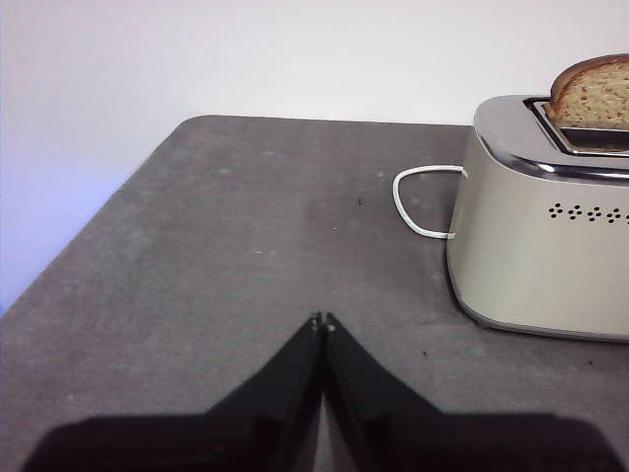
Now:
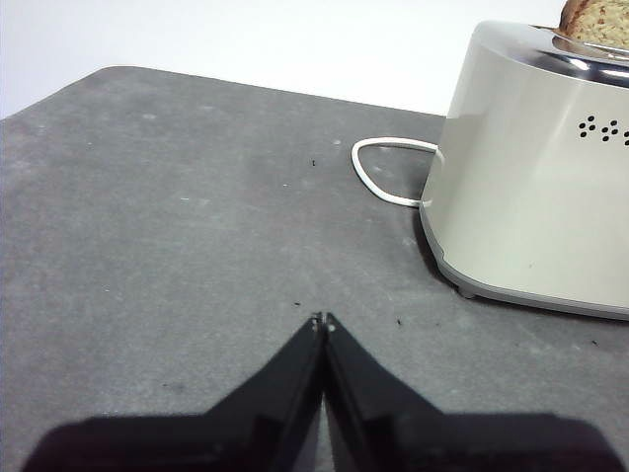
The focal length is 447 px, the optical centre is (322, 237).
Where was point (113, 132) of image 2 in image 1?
[198, 192]
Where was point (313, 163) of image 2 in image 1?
[359, 201]
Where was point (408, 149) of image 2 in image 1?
[446, 174]
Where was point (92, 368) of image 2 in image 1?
[209, 400]
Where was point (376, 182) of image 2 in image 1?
[413, 216]
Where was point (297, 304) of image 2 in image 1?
hidden
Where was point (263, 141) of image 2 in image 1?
[316, 184]
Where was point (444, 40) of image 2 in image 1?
[480, 58]
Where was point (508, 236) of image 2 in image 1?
[506, 286]
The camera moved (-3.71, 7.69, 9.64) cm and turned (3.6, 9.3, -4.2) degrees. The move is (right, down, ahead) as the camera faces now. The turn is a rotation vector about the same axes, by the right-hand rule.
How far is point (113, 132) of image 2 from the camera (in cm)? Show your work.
Same point in image 1: (198, 192)
Lens distortion: small
Without the rotation = (198, 192) rotated by (-3.6, -9.3, 4.2) degrees = (119, 206)
Parallax in y = 206 - 132 = 74 px
Pixels from centre = 206 - 237 = -31 px
Depth = (focal length · move down - pixels from centre · move ahead) / parallax = (447 · 7.69 - (-31) · 9.64) / 74 = (3437.43 - (-298.84)) / 74 = 3736.27 / 74 = 50.5 cm
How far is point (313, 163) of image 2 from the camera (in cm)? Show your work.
Same point in image 1: (359, 201)
Lens distortion: small
Without the rotation = (359, 201) rotated by (-3.6, -9.3, 4.2) degrees = (288, 229)
Parallax in y = 229 - 163 = 66 px
Pixels from centre = 229 - 237 = -8 px
Depth = (focal length · move down - pixels from centre · move ahead) / parallax = (447 · 7.69 - (-8) · 9.64) / 66 = (3437.43 - (-77.12)) / 66 = 3514.55 / 66 = 53.3 cm
